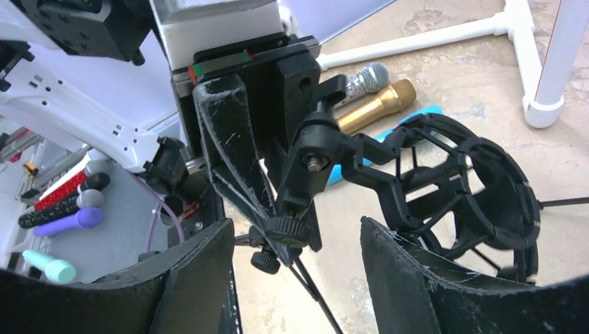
[INFO] pixel (132,113) camera depth (centimeters): 79
[INFO] pixel (132,113) ↔ pixel (160,264) distance (centimeters): 84
[INFO] camera proximity pixel (110,211) vs pixel (160,264): pixel (160,264)
[INFO] pixel (558,137) depth from viewpoint (centimeters): 39
